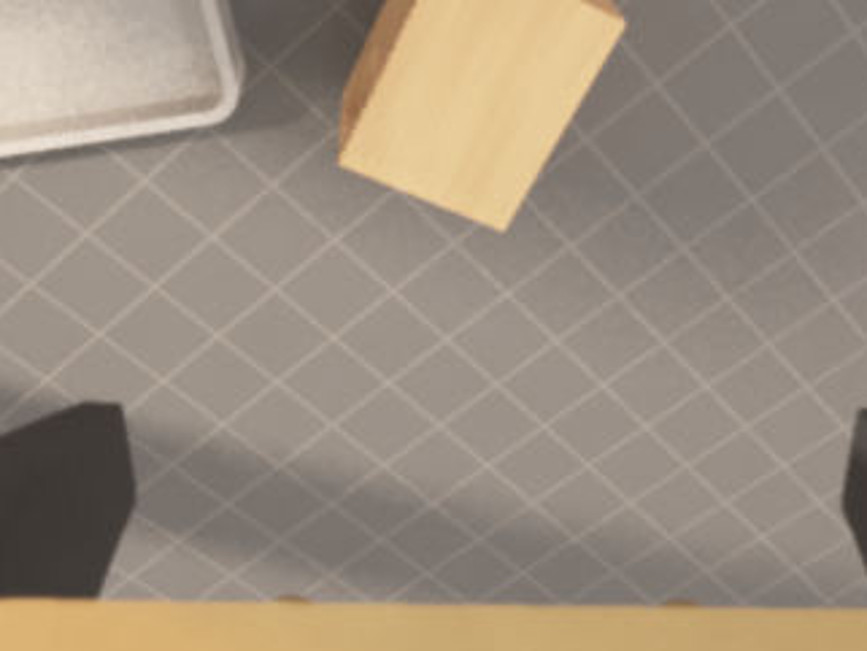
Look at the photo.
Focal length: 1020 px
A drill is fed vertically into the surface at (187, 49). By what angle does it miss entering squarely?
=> Around 0 degrees
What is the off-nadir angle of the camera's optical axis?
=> Around 35 degrees
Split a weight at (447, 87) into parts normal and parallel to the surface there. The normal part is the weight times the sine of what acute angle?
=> Around 90 degrees
